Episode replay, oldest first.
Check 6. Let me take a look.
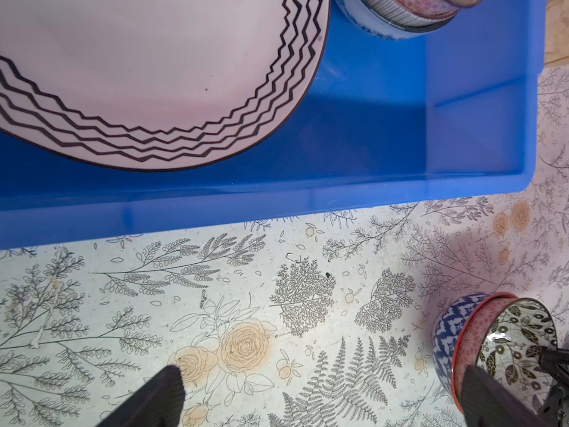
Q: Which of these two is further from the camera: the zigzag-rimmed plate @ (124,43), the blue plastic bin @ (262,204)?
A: the zigzag-rimmed plate
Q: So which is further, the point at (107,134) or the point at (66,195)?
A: the point at (66,195)
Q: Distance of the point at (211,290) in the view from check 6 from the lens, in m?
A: roughly 0.227 m
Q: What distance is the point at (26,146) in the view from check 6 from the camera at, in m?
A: roughly 0.185 m
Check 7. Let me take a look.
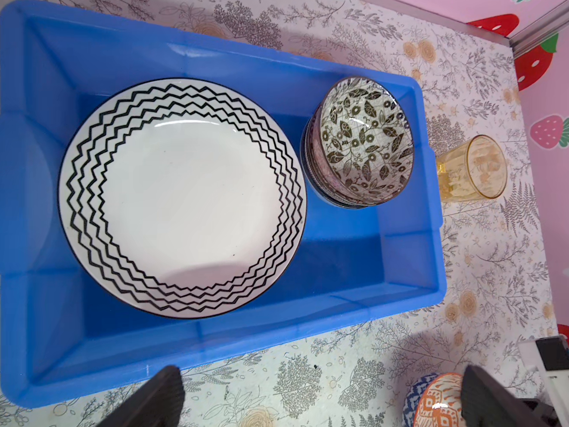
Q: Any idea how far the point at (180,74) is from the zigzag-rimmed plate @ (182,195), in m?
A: roughly 0.106 m
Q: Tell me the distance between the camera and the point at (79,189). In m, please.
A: roughly 0.258 m
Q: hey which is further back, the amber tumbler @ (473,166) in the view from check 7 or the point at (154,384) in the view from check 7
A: the amber tumbler @ (473,166) in the view from check 7
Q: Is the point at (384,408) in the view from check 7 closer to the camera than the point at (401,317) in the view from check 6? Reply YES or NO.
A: NO
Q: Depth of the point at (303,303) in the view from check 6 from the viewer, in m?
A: roughly 0.251 m
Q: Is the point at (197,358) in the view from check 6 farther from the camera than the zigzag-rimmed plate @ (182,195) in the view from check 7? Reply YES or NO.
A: NO
